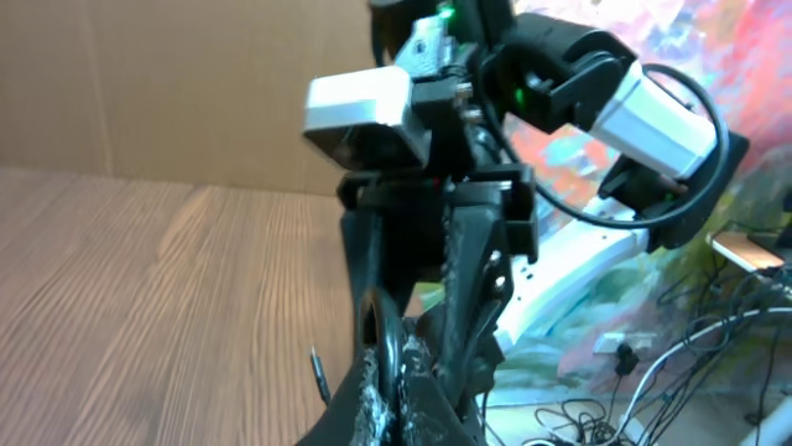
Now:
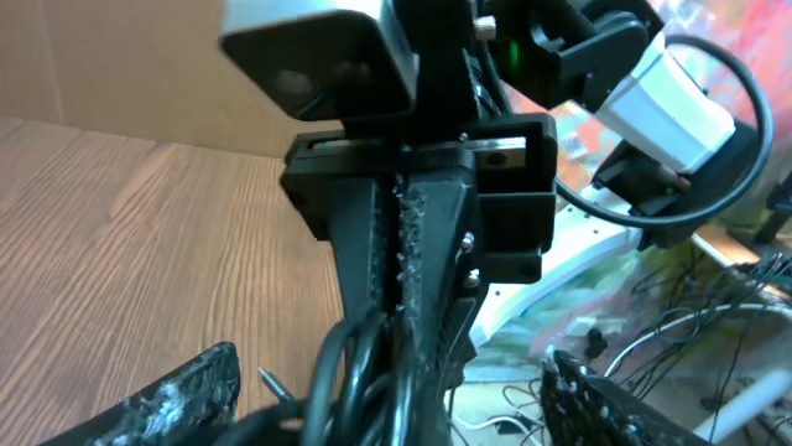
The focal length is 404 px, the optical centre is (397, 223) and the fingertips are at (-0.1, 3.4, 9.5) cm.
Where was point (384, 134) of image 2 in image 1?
[409, 178]
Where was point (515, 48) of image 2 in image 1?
[519, 90]
